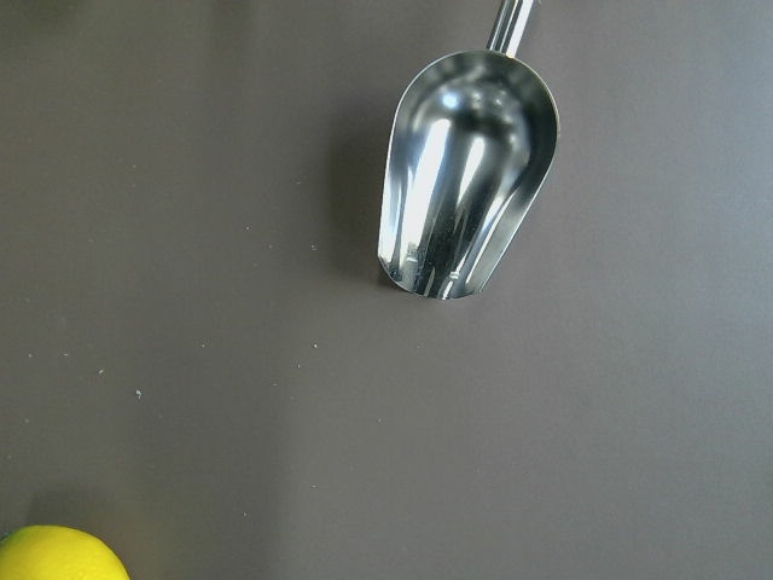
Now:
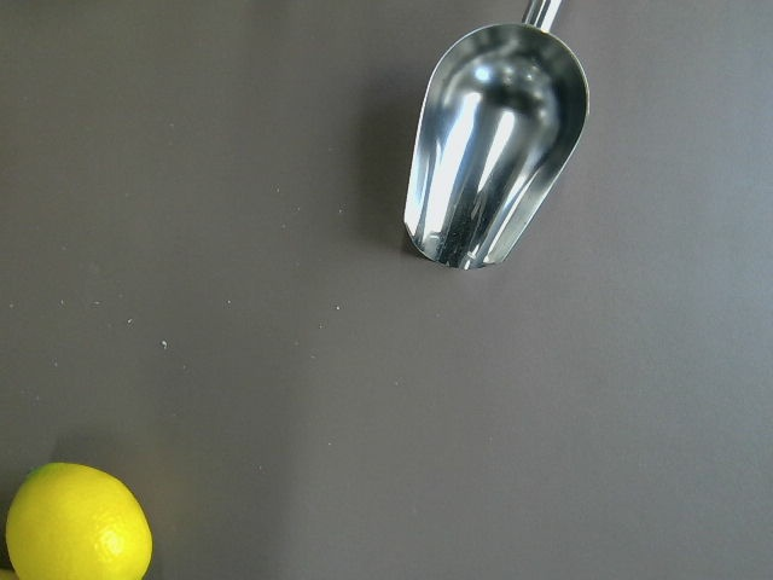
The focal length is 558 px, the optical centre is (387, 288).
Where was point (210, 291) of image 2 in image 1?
[183, 336]
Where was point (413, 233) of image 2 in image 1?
[388, 265]
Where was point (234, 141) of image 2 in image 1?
[200, 180]
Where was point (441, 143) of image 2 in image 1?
[412, 171]
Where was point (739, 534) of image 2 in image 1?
[733, 551]
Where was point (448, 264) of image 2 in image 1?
[426, 294]
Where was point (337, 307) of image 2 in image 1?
[315, 345]
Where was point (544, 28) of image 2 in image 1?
[509, 53]
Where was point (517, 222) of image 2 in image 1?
[494, 249]
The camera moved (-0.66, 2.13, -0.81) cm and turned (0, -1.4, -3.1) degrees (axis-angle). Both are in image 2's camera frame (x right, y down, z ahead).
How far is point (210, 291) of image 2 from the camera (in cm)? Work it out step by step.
Same point in image 1: (183, 336)
Lens distortion: small
Corrected for the turn = (183, 336) rotated by (0, 1.4, 3.1) degrees = (196, 325)
Parallax in y = 325 - 291 = 34 px
Pixels from centre = 325 - 288 = 37 px
Depth = (focal length · move down - pixels from centre · move ahead) / parallax = (558 · 2.13 - 37 · (-0.81)) / 34 = (1188.54 - (-29.97)) / 34 = 1218.51 / 34 = 35.8 cm
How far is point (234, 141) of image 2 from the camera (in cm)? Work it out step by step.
Same point in image 1: (200, 180)
Lens distortion: small
Corrected for the turn = (200, 180) rotated by (0, 1.4, 3.1) degrees = (221, 171)
Parallax in y = 171 - 141 = 30 px
Pixels from centre = 171 - 288 = -117 px
Depth = (focal length · move down - pixels from centre · move ahead) / parallax = (558 · 2.13 - (-117) · (-0.81)) / 30 = (1188.54 - 94.77) / 30 = 1093.77 / 30 = 36.5 cm
